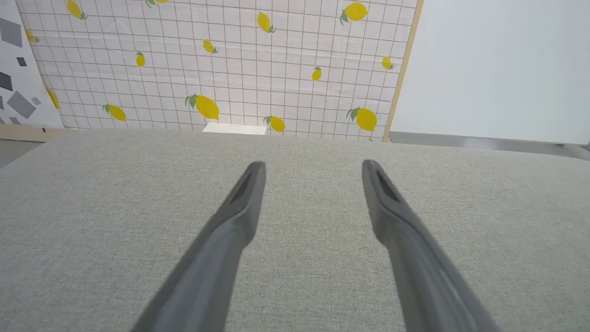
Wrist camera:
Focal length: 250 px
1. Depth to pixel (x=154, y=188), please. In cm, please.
It's about 31 cm away.
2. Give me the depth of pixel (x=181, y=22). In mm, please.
Looks like 784 mm.
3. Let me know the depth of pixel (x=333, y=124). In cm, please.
Maybe 97 cm.
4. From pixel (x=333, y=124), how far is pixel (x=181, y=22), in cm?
approx 62 cm
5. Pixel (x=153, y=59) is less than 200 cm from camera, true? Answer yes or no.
Yes
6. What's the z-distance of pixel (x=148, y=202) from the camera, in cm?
Around 29 cm.
